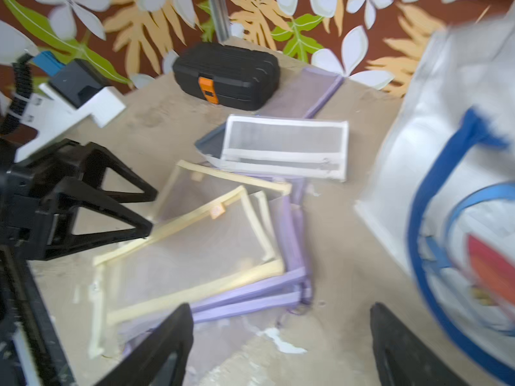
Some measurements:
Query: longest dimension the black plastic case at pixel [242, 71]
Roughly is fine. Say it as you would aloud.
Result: twenty-five centimetres
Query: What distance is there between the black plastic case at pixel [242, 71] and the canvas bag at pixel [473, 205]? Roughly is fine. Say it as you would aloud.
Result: forty-six centimetres
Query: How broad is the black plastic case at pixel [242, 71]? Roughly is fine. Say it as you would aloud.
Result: fifteen centimetres
